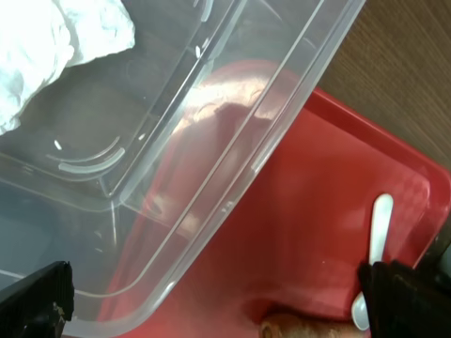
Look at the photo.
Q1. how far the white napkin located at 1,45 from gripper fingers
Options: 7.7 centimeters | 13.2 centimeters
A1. 13.2 centimeters

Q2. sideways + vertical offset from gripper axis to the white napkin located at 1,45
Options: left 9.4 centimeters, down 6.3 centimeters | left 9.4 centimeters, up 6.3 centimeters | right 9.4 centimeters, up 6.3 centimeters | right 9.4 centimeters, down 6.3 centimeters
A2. left 9.4 centimeters, up 6.3 centimeters

